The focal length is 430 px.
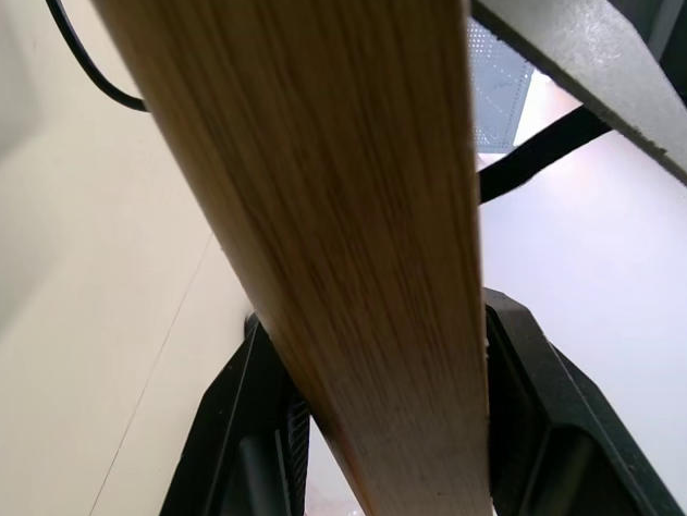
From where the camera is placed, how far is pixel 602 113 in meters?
0.06

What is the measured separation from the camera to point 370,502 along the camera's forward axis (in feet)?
0.25

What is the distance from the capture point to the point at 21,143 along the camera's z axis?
0.651 feet

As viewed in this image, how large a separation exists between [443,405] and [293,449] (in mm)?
23

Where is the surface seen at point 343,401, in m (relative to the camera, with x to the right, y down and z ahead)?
(0.000, 0.020, 0.061)

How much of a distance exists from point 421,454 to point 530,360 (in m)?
0.02

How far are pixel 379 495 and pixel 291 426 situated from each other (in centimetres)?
2.5

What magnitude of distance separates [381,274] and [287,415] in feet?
0.08

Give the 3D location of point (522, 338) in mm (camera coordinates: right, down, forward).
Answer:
(28, 12, 67)

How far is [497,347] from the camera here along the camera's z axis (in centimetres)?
6.7

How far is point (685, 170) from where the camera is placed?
0.07 m

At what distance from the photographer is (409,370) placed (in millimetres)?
58

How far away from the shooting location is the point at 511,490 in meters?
0.07

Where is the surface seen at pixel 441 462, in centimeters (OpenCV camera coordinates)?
(1.6, 3.3, 6.9)

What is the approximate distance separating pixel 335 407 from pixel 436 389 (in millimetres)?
14

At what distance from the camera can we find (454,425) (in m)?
0.06

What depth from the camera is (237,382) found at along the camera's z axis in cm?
6.6

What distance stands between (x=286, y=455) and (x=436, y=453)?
2.4cm
